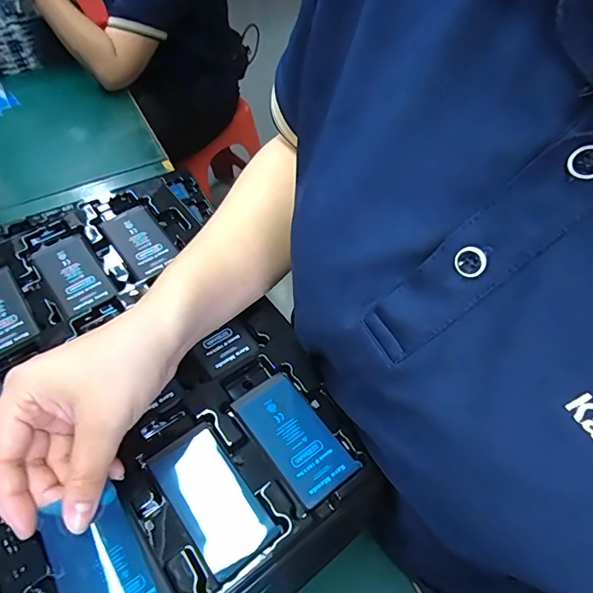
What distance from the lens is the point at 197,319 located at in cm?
30.0

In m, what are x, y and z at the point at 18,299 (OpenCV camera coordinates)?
(-0.220, 0.002, 0.369)

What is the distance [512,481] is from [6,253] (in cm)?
40.3

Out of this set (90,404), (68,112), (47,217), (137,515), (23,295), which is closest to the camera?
(90,404)

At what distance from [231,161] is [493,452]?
1.678m

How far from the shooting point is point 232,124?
1.334 m

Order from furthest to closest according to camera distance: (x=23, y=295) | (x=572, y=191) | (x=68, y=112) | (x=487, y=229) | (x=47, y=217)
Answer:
1. (x=68, y=112)
2. (x=47, y=217)
3. (x=23, y=295)
4. (x=487, y=229)
5. (x=572, y=191)

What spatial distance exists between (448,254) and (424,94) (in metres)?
0.068

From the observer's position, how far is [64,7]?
89.3cm

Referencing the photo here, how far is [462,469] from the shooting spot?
0.194 metres

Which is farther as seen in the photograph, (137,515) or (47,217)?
(47,217)

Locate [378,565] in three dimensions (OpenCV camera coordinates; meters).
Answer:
(0.081, 0.264, 0.458)

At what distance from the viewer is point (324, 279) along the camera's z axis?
0.242m

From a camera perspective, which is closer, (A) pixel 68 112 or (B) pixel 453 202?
(B) pixel 453 202

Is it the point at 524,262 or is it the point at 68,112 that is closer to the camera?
the point at 524,262

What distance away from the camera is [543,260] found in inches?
6.59

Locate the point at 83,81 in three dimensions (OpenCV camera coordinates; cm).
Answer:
(-47.3, -47.7, 103.9)

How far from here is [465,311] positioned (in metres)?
0.186

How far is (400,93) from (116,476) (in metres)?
0.251

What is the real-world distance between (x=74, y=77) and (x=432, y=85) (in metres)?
1.098

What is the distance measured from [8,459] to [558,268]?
0.879ft

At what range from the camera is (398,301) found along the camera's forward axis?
0.674 feet

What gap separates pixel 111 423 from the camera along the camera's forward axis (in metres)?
0.248
